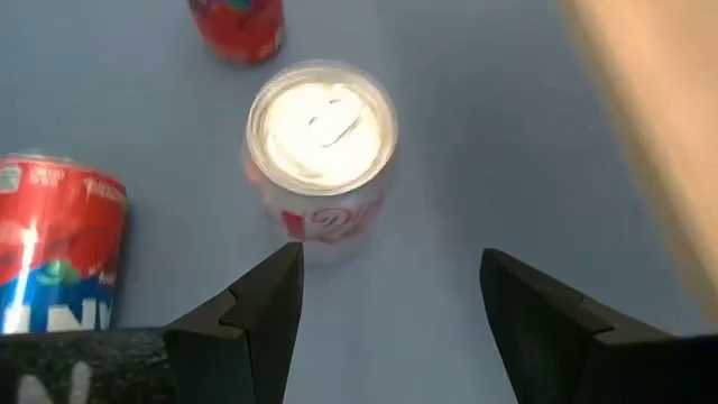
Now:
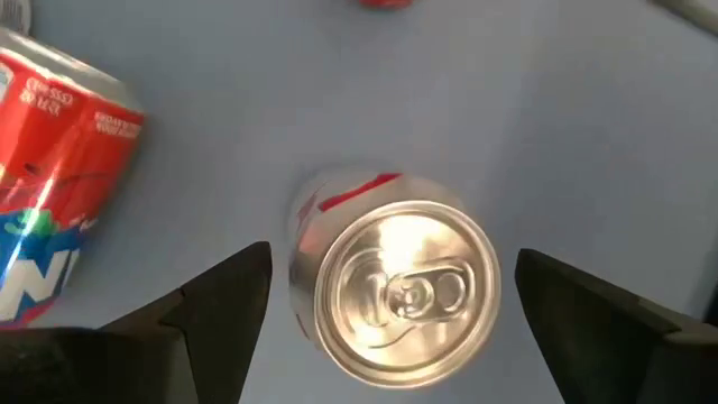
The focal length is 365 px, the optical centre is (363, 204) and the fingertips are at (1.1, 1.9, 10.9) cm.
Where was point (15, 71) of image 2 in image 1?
[22, 167]
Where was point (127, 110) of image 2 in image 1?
[107, 177]
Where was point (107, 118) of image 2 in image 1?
[93, 182]
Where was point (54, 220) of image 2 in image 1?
[74, 267]
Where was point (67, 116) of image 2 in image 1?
[63, 185]
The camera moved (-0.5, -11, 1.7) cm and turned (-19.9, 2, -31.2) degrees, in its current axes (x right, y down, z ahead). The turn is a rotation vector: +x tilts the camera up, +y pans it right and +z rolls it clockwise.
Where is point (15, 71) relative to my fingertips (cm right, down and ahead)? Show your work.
Same point in image 1: (22, 167)
Lens distortion: small
Corrected for the turn = (22, 167) rotated by (19.9, -2, 31.2) degrees = (46, -202)
Shift in y = -202 - 71 = -273 px
Pixels from centre = -202 - 204 = -406 px
Depth = (focal length * move down - pixels from centre * move ahead) / shift = (365 * (-11) - (-406) * 1.7) / (-273) = (-4015 - (-690.2)) / (-273) = -3324.8 / (-273) = 12.2 cm
Right of the camera: about -11.8 cm
Down from the camera: about -4.5 cm
From the fingertips = (right, down, depth) - fingertips = (-11.8, -4.5, 12.2) - (1.1, 1.9, 10.9) = (-12.9, -6.4, 1.3) cm
Between the fingers? no
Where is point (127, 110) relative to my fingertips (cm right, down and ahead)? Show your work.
Same point in image 1: (107, 177)
Lens distortion: small
Corrected for the turn = (107, 177) rotated by (19.9, -2, 31.2) degrees = (142, -123)
Shift in y = -123 - 110 = -233 px
Pixels from centre = -123 - 204 = -327 px
Depth = (focal length * move down - pixels from centre * move ahead) / shift = (365 * (-11) - (-327) * 1.7) / (-233) = (-4015 - (-555.9)) / (-233) = -3459.1 / (-233) = 14.8 cm
Right of the camera: about -9.7 cm
Down from the camera: about -3.9 cm
From the fingertips = (right, down, depth) - fingertips = (-9.7, -3.9, 14.8) - (1.1, 1.9, 10.9) = (-10.8, -5.8, 3.9) cm
Between the fingers? no
